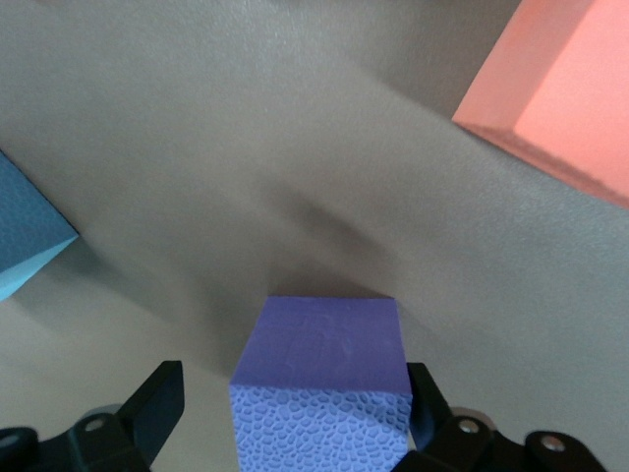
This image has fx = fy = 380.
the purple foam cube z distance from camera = 0.123 meters.
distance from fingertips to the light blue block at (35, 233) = 0.128 meters.
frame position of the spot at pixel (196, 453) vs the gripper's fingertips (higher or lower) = Lower.
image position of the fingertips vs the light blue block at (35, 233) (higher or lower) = Lower.
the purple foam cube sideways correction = Right 0.011 meters.
